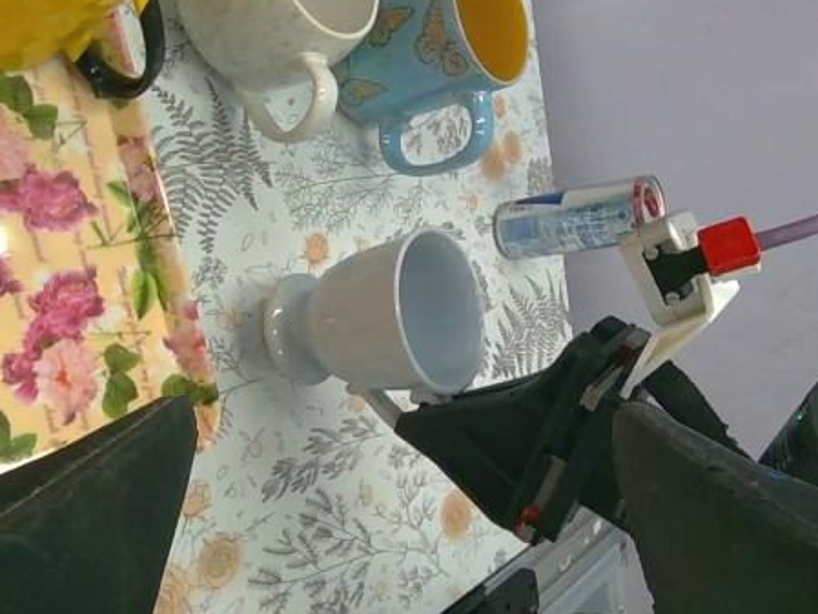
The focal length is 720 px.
What are the camera-frame x, y, z coordinates of the white mug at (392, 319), in inches? The axes are x forward, y left, z up.
(12.7, 0.3, 0.2)

